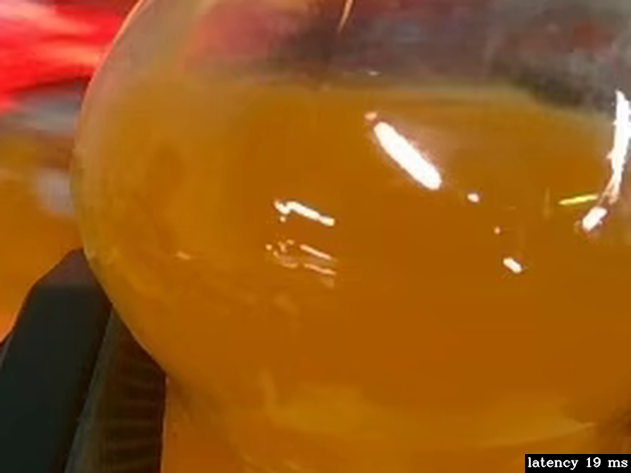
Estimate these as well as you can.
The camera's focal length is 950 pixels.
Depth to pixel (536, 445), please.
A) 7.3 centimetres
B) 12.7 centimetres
A

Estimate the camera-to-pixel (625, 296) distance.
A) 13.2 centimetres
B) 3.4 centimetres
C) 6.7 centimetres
C

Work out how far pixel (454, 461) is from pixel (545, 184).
2.3 centimetres

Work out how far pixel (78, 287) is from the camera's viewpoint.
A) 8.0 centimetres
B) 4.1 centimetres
A

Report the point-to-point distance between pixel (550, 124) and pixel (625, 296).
1.3 centimetres

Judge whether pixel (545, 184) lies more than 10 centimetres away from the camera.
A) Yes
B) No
B

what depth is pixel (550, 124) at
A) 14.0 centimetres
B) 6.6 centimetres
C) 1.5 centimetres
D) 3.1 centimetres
B

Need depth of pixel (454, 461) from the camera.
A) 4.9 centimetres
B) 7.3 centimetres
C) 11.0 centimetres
B

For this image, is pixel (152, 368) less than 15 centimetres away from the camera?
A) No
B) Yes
B

